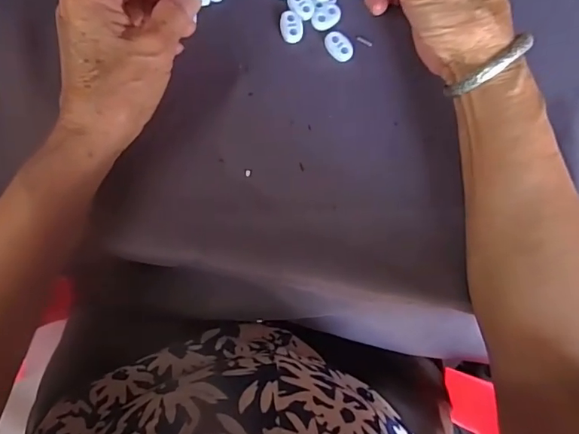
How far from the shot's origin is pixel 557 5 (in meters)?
0.418

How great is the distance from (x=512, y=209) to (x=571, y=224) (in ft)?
0.112

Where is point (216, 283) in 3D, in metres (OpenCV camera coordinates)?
(-0.058, 0.052, 0.376)

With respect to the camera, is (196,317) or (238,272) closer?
(238,272)

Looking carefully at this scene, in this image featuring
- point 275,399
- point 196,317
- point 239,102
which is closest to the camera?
point 275,399

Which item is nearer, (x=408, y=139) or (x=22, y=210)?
(x=22, y=210)

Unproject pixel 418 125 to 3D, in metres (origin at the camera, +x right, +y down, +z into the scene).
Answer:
(0.089, -0.064, 0.363)

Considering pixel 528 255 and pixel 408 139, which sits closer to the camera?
pixel 528 255

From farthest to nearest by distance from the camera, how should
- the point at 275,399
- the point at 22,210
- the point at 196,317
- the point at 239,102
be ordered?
1. the point at 196,317
2. the point at 239,102
3. the point at 275,399
4. the point at 22,210

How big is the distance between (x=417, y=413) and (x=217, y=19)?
0.349 m

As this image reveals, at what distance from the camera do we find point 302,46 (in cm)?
35.8

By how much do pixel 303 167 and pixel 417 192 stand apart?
0.270 feet

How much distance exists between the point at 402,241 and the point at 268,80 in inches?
5.80

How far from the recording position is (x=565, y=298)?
1.019 feet

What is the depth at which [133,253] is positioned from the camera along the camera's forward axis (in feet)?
1.019

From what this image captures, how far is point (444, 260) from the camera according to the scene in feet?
1.170

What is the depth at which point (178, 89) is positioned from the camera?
0.333 meters

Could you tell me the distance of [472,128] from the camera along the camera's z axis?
0.334 metres

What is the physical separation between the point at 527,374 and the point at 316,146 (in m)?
0.196

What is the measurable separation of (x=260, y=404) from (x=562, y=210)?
0.221 meters

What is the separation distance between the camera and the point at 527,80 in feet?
1.034

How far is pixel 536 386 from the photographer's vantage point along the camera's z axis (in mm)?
308

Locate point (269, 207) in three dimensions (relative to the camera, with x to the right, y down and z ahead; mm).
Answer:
(-15, -7, 343)
